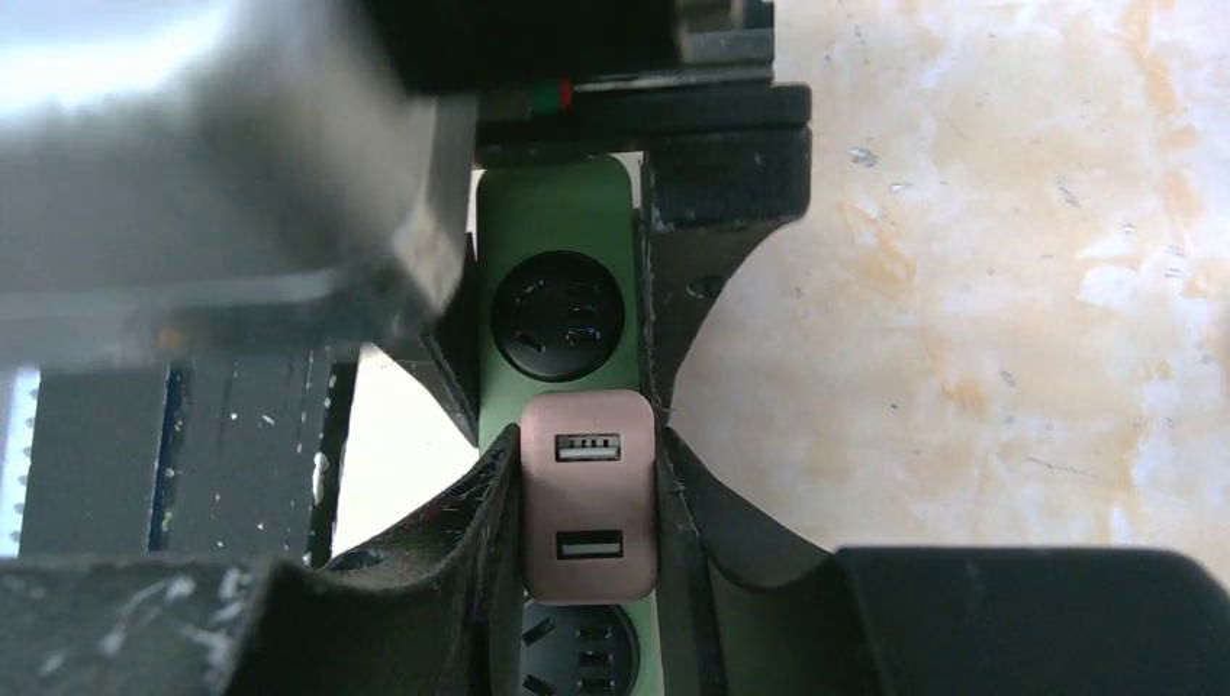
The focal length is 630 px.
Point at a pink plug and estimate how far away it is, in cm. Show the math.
Position in the image: (591, 493)
Endpoints: (586, 391), (593, 603)
Size in pixels = sqrt((593 - 586)**2 + (603 - 391)**2) = 212 px
Physical size ~ 3.9 cm
Distance = focal length * physical size / size in pixels = 630 * 3.9 / 212 = 11.6 cm
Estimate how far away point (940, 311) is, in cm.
20.2
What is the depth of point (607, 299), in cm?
16.3
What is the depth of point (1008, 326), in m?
0.200
